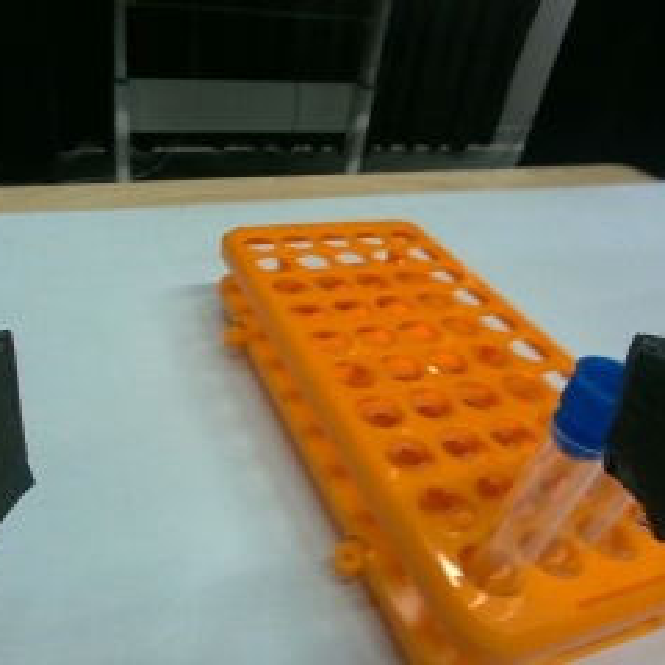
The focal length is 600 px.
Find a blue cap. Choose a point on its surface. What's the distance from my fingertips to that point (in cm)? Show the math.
Where the fingertips would meet: at (309, 373), depth ~ 11.4 cm
Blue cap: at (586, 411), depth ~ 14.5 cm
Ahead = object depth - fingertip depth = 14.5 - 11.4 = 3.1 cm
Right of the fingertips ~ 7.0 cm
Down from the fingertips ~ 1.1 cm
Straight-line distance = sqrt(ahead**2 + right**2 + down**2) = sqrt(3.1**2 + 7.0**2 + 1.1**2) = 7.7 cm
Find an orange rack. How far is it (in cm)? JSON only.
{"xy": [414, 375], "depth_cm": 25.0}
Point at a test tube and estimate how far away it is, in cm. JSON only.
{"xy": [558, 477], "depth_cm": 16.1}
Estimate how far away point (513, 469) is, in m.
0.21
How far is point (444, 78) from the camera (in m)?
2.46
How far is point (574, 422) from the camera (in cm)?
15.0
